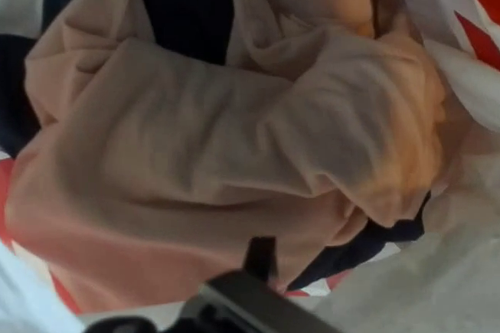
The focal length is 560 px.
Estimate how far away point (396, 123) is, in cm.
25.1
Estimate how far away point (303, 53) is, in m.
0.271
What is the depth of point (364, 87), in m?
0.254
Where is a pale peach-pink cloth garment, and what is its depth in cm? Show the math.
Pixel: (193, 155)
Endpoints: (14, 172), (440, 83)
Apparent size = sqrt((440 - 14)**2 + (172 - 83)**2) = 435 px
Physical size ~ 19.2 cm
Distance = focal length * physical size / apparent size = 560 * 19.2 / 435 = 24.7 cm
